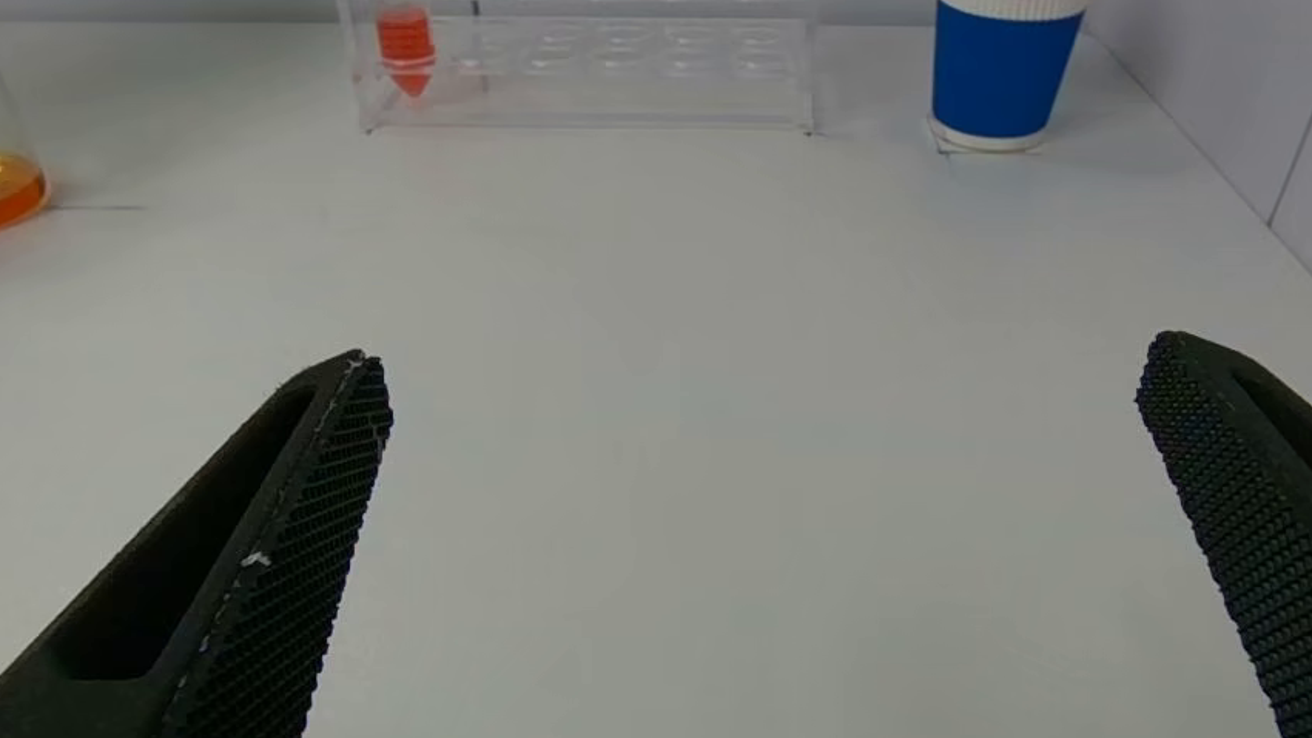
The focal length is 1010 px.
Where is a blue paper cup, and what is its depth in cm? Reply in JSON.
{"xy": [1012, 11], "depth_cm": 45.2}
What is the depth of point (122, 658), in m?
0.086
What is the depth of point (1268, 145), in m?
0.450
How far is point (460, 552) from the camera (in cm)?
29.3
